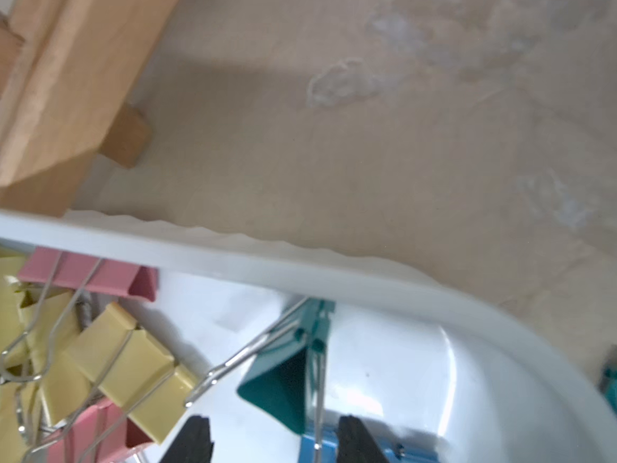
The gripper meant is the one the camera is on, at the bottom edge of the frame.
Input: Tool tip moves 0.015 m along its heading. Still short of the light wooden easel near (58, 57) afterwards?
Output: yes
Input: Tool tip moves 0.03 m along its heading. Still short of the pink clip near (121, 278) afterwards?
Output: yes
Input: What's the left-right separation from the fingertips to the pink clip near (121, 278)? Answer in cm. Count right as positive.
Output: -6.0
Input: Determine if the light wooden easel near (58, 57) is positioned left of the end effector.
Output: yes
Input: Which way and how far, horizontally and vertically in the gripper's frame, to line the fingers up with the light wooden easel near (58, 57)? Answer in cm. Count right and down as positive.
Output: [-5.1, -8.5]
